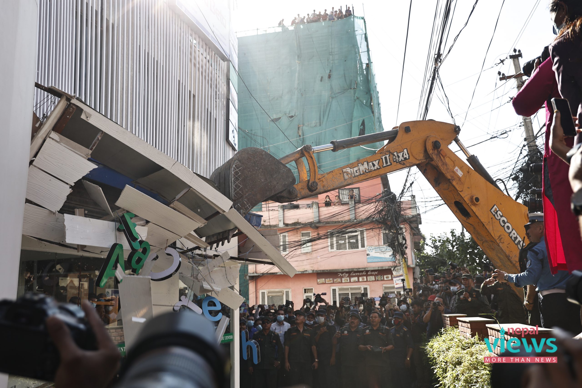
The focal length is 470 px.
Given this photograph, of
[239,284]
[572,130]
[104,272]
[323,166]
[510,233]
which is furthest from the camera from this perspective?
[323,166]

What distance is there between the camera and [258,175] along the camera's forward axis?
6.32m

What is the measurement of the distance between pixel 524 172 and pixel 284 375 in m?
8.37

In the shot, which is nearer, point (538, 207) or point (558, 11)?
point (558, 11)

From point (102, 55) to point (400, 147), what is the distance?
15.5 ft

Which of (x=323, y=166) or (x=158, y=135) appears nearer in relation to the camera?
(x=158, y=135)

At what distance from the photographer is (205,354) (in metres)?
0.82

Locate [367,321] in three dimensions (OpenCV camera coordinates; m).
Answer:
(2.07, 3.46, 12.80)

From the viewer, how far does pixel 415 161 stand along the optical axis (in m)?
7.85

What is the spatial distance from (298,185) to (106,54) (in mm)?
3209

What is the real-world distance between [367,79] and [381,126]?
12.1 ft

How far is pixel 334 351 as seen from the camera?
1028 centimetres

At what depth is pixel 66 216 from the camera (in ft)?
13.3

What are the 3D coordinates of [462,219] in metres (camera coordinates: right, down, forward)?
(2.82, 0.43, 7.76)

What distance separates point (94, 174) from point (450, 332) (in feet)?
21.0

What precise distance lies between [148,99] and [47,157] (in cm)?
343

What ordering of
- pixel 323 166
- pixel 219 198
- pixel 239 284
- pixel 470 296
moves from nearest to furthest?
pixel 219 198 → pixel 470 296 → pixel 239 284 → pixel 323 166

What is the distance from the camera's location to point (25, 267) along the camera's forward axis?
16.8ft

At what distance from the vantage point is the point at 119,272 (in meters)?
4.22

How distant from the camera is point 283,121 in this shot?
25953 mm

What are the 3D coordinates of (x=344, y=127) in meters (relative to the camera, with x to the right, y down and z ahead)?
(2.91, -3.62, 25.52)

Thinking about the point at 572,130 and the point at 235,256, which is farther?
the point at 235,256

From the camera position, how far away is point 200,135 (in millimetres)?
9000
